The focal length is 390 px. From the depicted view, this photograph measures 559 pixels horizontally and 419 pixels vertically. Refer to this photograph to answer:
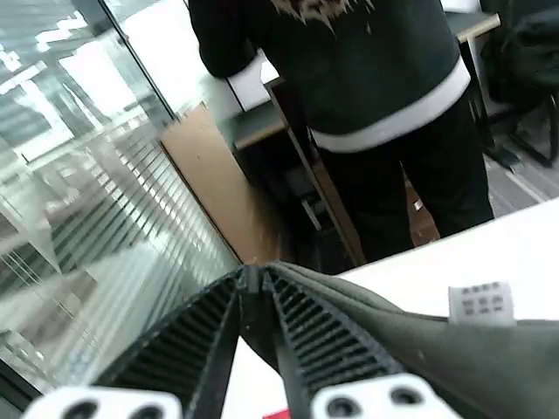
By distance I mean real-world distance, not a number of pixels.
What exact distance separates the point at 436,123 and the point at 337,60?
0.892ft

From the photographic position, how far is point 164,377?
8.3 centimetres

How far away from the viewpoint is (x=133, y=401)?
0.227 feet

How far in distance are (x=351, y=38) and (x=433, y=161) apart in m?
0.37

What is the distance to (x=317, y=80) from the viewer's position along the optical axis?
30.91 inches

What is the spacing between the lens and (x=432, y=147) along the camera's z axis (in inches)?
35.59

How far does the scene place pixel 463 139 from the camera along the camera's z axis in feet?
2.96

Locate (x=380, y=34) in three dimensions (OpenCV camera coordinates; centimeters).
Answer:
(18.4, -32.0, 72.2)

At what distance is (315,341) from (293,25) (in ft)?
2.40

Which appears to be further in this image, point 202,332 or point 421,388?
point 202,332

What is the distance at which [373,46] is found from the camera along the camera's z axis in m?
0.73

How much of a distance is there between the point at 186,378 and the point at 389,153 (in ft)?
2.96

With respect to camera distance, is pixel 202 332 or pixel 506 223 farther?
pixel 506 223

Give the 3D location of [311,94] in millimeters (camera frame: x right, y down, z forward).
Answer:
(66, -238, 814)

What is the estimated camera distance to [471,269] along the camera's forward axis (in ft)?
1.70

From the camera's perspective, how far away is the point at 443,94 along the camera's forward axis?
0.80 m

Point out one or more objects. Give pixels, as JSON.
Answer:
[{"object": "glass wall", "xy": [87, 175]}]

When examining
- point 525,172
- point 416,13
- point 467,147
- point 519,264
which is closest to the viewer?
point 519,264
